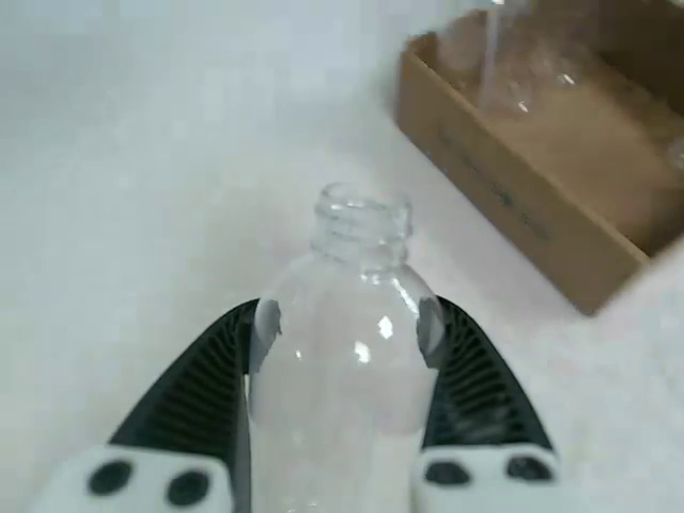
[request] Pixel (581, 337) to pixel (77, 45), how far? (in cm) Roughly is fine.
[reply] Looks like 44cm.
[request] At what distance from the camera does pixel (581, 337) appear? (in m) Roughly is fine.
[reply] Roughly 0.27m from the viewpoint.
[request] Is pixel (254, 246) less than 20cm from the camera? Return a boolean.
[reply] false
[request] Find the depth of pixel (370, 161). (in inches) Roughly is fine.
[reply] Around 13in.
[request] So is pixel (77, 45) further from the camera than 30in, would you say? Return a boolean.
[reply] false
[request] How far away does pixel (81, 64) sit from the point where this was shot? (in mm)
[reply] Close to 393mm.
